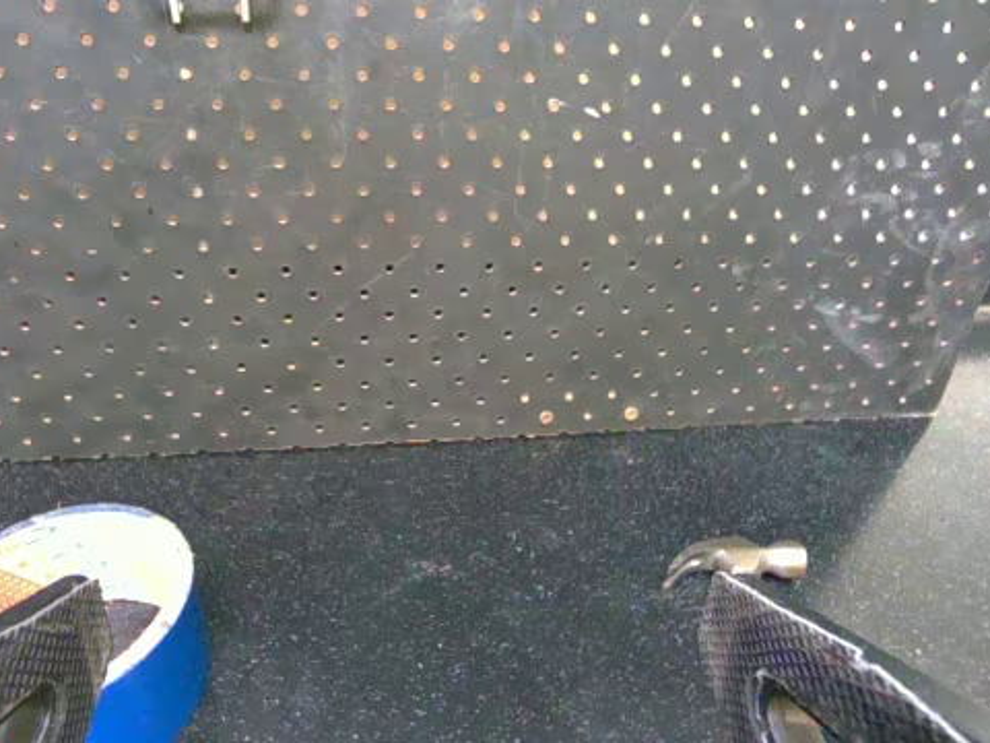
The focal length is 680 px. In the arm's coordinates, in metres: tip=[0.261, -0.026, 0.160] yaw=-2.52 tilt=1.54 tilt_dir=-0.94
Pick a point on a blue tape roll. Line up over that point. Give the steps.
Blue tape roll: at (170, 671)
Where the gripper would land: below the image
Error right in the image: about -0.078 m
Error up in the image: about 0.072 m
Image right, in the arm's axes = (cos(yaw), sin(yaw)) = (cos(-2.52), sin(-2.52)) = (-0.813, -0.582)
Image up, in the arm's axes = (-sin(yaw), cos(yaw)) = (0.582, -0.813)
Move = error right * image right + error up * image up = -0.078 * (-0.813, -0.582) + 0.072 * (0.582, -0.813) = (0.105, -0.013) m
Target = tip + move = (0.261, -0.026) + (0.105, -0.013) = (0.366, -0.039) m
Length of the move = sqrt(0.105^2 + (-0.013)^2) = 0.106 m
Lined up before moving (within 0.02 m)? 0.106 >= 0.02, so no
